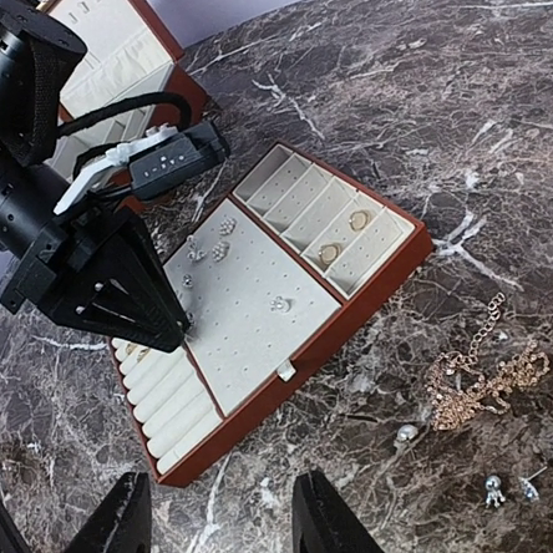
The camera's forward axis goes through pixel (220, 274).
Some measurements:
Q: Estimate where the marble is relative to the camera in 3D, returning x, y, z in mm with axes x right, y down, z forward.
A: [173, -128, 249]
